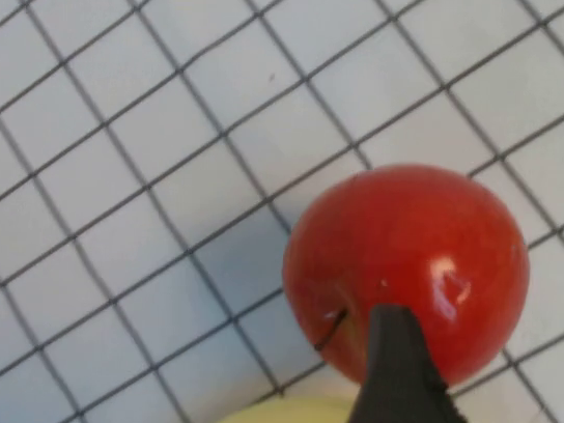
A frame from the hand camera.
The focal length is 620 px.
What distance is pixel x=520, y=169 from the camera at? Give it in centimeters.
About 25.5 cm
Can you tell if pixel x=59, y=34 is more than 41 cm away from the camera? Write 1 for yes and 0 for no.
0
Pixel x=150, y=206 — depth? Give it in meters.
About 0.307 m
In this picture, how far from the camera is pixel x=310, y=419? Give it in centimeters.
About 27.8 cm
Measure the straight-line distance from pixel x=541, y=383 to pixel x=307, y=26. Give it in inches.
About 7.1 in
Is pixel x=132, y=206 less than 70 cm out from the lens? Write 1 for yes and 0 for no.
1
